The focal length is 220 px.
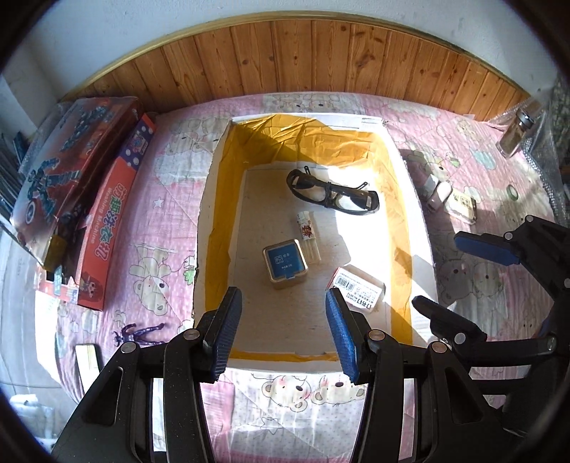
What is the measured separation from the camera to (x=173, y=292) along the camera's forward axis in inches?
11.86

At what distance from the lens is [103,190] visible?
0.32 meters

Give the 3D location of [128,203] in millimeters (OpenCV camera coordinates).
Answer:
(-330, -66, 379)

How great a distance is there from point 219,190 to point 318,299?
19.3 centimetres

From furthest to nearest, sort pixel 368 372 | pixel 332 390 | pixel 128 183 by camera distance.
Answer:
pixel 128 183
pixel 332 390
pixel 368 372

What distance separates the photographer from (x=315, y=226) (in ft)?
1.08

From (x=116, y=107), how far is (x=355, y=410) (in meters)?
0.77

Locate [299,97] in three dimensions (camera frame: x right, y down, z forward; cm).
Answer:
(4.2, -35.1, 47.6)

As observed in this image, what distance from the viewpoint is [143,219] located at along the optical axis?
1.179 ft

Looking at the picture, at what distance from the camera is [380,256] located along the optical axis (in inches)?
11.82

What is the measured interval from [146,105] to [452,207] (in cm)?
81.8

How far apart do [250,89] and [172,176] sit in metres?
0.32

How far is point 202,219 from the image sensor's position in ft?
0.71

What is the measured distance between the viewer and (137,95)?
439 mm

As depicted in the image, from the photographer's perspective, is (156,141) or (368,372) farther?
(156,141)

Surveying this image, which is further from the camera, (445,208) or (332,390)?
(445,208)

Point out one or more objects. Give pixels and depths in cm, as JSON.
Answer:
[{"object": "open cardboard box", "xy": [210, 228], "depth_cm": 23.4}]

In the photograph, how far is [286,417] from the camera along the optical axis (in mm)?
218
